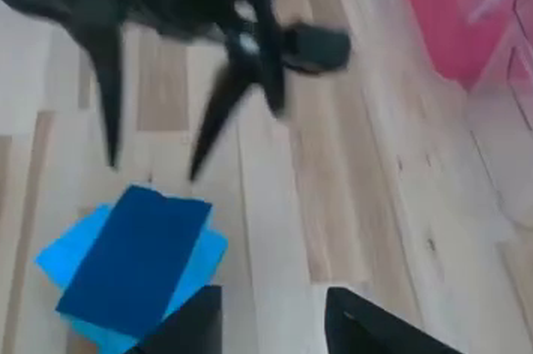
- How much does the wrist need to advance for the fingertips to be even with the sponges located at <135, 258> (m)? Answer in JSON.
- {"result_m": 0.194}
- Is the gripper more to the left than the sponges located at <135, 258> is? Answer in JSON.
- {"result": false}
